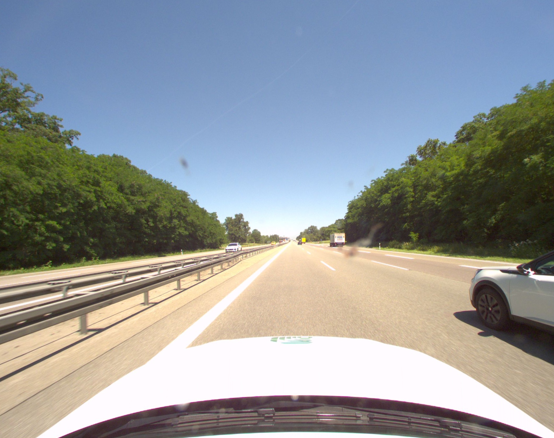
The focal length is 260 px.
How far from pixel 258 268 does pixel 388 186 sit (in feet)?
163

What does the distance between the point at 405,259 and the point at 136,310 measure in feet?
59.8

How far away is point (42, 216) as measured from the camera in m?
28.1

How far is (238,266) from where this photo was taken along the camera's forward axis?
1588 cm

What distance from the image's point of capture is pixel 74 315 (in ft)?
12.6

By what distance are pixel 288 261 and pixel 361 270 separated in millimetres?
7262

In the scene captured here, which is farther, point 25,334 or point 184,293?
point 184,293

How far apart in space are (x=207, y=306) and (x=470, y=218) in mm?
29512

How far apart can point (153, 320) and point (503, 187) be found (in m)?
29.5

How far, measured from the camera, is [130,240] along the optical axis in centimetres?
4739

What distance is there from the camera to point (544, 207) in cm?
2016

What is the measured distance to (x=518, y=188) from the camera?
2218 centimetres

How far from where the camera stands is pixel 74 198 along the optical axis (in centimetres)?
3140

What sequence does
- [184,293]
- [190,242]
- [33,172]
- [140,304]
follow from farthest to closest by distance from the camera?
[190,242]
[33,172]
[184,293]
[140,304]

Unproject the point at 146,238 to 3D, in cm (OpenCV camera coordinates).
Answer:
(-2371, 356, 4790)

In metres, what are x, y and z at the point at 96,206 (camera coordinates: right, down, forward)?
(-22.97, -1.50, 34.29)

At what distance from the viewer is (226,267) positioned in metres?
15.2

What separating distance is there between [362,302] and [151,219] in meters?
47.3

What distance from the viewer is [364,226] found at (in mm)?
67321

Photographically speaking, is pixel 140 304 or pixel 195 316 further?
pixel 140 304

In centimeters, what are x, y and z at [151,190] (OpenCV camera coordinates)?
(-2288, -505, 4904)

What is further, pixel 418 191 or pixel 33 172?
pixel 418 191

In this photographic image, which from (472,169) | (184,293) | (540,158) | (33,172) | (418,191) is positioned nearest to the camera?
(184,293)
